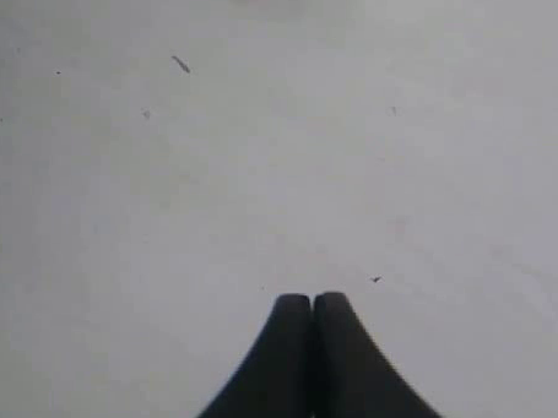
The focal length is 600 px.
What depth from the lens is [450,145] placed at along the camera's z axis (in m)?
0.278

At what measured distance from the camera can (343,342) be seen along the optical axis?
9.6cm

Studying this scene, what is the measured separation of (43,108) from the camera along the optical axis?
13.82 inches

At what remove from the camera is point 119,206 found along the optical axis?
12.92 inches

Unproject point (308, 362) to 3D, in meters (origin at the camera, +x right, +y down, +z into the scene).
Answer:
(0.005, 0.024, 0.096)

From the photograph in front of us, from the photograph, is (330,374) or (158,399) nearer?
(330,374)

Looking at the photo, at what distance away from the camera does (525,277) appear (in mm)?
262

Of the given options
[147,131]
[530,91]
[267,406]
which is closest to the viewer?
[267,406]

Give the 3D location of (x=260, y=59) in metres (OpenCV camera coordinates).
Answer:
(-0.010, -0.078, 0.314)

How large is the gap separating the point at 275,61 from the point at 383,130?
6.9cm

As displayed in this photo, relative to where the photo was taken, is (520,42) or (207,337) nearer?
(520,42)

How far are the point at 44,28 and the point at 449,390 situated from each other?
0.969 ft

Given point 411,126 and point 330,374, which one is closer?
point 330,374

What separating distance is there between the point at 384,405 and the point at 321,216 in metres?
0.215

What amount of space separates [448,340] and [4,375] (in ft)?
0.763

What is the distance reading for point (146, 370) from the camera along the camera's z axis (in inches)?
12.29

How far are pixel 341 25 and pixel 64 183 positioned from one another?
174mm

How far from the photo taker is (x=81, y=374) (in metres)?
0.323

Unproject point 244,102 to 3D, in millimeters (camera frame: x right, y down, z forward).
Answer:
(-18, -56, 314)

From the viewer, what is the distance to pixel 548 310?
0.846 ft

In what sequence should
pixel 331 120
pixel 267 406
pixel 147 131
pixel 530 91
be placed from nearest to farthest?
pixel 267 406 < pixel 530 91 < pixel 331 120 < pixel 147 131

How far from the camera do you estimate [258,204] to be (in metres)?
0.304

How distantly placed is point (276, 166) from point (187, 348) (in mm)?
101
